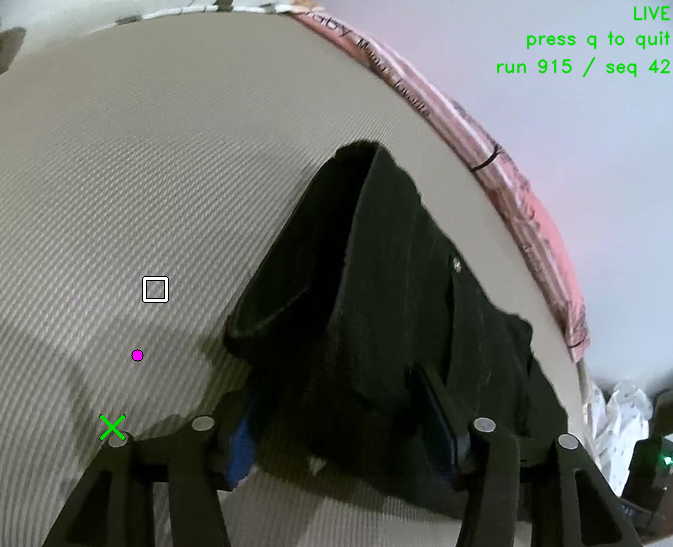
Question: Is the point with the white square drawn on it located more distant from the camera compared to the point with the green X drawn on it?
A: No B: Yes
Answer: B

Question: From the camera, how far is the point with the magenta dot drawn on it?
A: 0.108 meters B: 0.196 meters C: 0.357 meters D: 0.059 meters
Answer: A

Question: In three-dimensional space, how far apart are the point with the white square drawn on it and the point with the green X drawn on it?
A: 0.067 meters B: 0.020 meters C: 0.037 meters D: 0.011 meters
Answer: A

